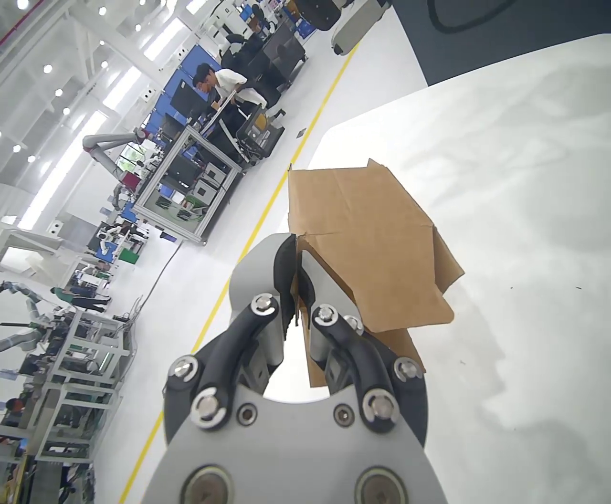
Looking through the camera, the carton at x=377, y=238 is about 131 millimetres away.
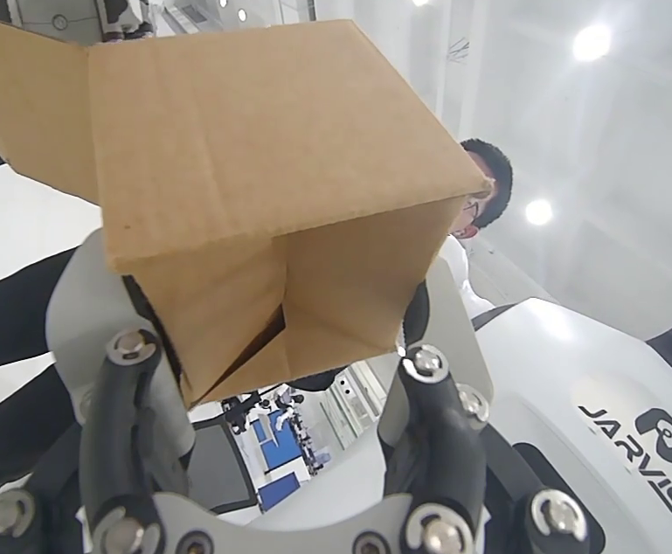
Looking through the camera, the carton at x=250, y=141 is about 89 millimetres away.
